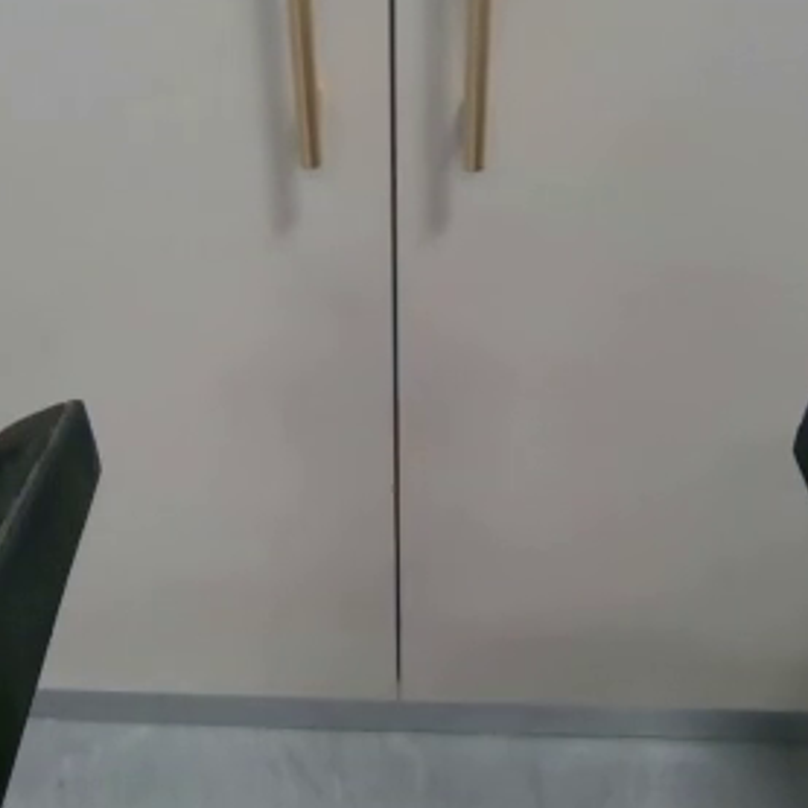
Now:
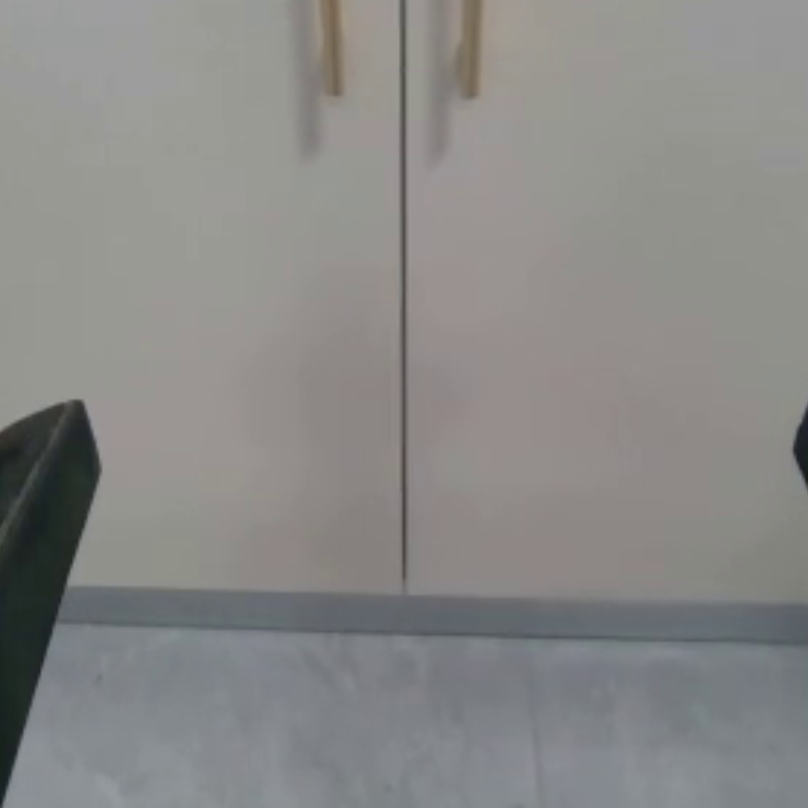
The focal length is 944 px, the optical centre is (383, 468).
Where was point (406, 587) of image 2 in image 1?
[401, 691]
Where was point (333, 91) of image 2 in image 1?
[311, 163]
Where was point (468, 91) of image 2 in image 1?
[471, 163]
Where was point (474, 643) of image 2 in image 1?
[477, 743]
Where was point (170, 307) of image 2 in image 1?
[126, 399]
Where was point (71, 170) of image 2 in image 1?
[3, 247]
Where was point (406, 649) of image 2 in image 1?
[402, 750]
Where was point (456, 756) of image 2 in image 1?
out of view
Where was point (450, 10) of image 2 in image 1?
[451, 64]
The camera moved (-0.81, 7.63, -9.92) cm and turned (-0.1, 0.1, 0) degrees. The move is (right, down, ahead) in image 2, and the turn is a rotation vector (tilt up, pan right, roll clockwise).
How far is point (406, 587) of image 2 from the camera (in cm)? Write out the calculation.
Same point in image 1: (401, 691)
Lens distortion: small
Corrected for the turn = (401, 691) rotated by (0.1, -0.1, 0) degrees = (399, 689)
Disparity in y = 689 - 587 = 102 px
Pixels from centre = 689 - 468 = 221 px
Depth = (focal length * move down - pixels from centre * move ahead) / disparity = (944 * 7.63 - 221 * (-9.92)) / 102 = (7202.72 - (-2192.32)) / 102 = 9395.04 / 102 = 92.1 cm
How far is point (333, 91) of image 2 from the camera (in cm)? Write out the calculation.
Same point in image 1: (311, 163)
Lens distortion: small
Corrected for the turn = (311, 163) rotated by (0.1, -0.1, 0) degrees = (309, 161)
Disparity in y = 161 - 91 = 70 px
Pixels from centre = 161 - 468 = -307 px
Depth = (focal length * move down - pixels from centre * move ahead) / disparity = (944 * 7.63 - (-307) * (-9.92)) / 70 = (7202.72 - 3045.44) / 70 = 4157.28 / 70 = 59.4 cm
